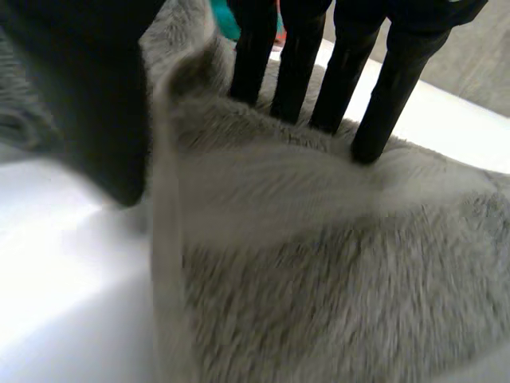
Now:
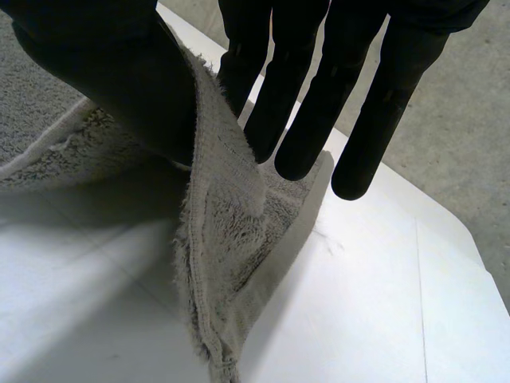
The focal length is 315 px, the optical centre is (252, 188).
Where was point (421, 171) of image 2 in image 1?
out of view
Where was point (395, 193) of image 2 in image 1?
out of view
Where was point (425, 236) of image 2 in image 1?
out of view
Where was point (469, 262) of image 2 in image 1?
out of view
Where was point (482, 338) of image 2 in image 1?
out of view
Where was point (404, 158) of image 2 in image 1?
out of view
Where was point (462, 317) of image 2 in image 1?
out of view
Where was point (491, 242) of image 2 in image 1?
out of view
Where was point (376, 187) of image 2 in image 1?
out of view
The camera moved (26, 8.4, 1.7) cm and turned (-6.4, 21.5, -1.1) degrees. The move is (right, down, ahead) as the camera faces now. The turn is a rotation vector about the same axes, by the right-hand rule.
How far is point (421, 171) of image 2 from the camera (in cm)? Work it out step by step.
Same point in image 1: out of view, so can't triangulate
Estimated depth ~ 61.5 cm
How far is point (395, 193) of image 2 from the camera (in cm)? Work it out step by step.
Same point in image 1: out of view, so can't triangulate
Estimated depth ~ 49.8 cm
